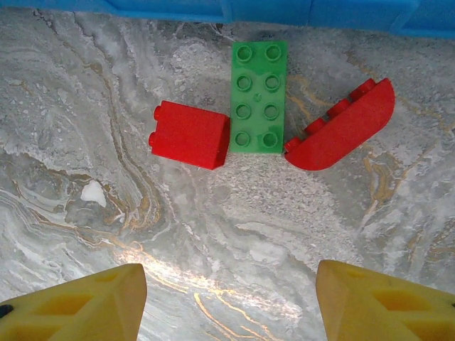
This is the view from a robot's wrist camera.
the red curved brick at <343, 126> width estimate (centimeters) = 2.5
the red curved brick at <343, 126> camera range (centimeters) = 14.1
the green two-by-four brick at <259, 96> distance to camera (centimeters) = 15.8
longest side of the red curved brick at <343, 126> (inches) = 2.4
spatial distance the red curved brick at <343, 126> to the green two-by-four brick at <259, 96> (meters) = 0.049
